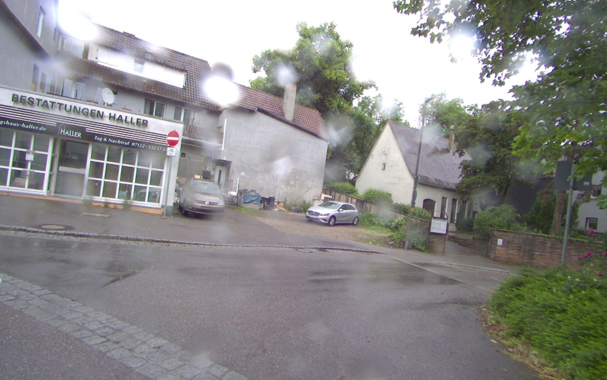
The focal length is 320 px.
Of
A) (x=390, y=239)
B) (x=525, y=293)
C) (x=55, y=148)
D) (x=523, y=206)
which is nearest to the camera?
(x=525, y=293)

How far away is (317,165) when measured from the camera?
28.0 meters

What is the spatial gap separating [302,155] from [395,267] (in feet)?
58.8

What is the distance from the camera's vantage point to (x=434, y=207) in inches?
1217

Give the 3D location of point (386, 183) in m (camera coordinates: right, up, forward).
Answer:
(8.55, 0.65, 32.96)

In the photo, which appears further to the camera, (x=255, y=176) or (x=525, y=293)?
(x=255, y=176)

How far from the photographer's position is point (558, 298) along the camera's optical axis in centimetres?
445

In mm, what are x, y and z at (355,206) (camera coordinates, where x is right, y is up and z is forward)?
(3493, -1068, 21722)

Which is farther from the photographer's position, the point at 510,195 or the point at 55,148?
the point at 510,195

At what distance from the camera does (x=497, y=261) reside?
19546 mm

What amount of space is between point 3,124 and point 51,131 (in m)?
1.30

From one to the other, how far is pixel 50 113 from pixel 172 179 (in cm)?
476

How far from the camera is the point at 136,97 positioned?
22171mm

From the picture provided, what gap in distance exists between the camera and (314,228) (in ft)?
58.2

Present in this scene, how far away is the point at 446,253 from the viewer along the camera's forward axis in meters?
18.7

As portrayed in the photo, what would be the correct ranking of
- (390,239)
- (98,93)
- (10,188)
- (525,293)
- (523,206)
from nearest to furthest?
(525,293)
(10,188)
(390,239)
(98,93)
(523,206)

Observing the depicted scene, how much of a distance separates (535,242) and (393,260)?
13.5 metres

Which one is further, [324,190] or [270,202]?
[324,190]

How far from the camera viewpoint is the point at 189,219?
1410cm

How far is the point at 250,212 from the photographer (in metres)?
20.9

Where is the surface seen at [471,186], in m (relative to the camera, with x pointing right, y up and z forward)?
(14.55, 0.30, 27.93)

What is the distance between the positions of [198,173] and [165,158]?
11214mm

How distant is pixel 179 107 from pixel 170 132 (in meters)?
13.0
